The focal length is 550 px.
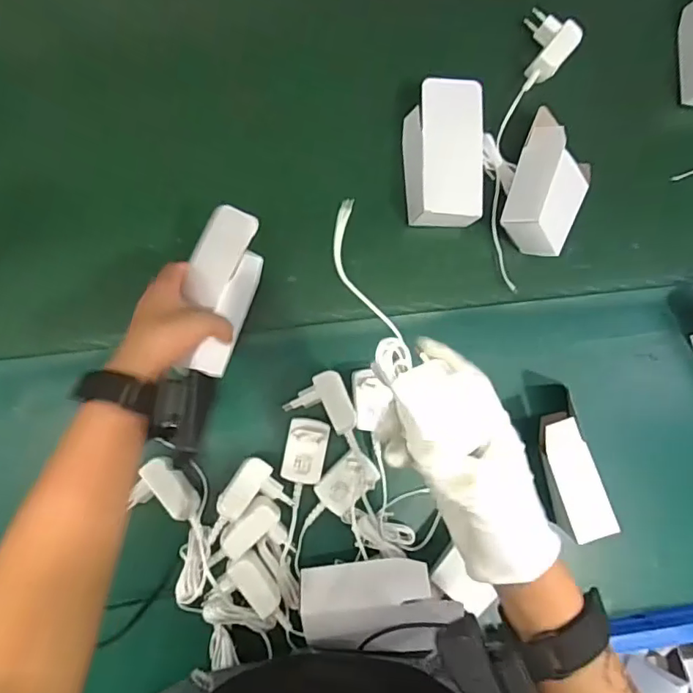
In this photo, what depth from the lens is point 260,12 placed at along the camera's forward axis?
58.8 cm

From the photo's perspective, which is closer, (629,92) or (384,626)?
(384,626)

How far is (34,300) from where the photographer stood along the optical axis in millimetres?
537

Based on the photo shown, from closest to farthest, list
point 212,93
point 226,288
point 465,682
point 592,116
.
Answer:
point 465,682
point 226,288
point 212,93
point 592,116

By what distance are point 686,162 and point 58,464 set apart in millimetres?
707

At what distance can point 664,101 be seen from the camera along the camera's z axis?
2.097 ft

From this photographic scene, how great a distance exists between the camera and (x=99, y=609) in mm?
333

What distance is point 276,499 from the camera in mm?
521

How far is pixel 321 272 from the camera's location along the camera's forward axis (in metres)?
0.577

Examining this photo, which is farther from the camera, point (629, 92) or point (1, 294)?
point (629, 92)

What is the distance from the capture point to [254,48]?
1.958 ft

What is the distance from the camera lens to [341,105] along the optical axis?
0.619m

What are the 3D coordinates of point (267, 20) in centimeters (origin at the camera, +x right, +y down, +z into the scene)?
(-8.5, -35.3, 59.2)

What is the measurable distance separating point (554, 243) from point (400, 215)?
163mm

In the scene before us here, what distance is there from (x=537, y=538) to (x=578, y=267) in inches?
15.01

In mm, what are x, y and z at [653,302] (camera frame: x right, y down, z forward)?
(339, -48, 604)

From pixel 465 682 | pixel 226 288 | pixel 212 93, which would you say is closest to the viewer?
pixel 465 682

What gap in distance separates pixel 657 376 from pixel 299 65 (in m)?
0.535

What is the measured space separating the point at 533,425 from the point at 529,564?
29.8cm

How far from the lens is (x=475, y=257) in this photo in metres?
0.589

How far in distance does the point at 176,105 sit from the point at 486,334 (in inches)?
16.07

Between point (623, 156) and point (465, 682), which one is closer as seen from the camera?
point (465, 682)

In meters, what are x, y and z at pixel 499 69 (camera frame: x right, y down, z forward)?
(0.170, -0.309, 0.608)
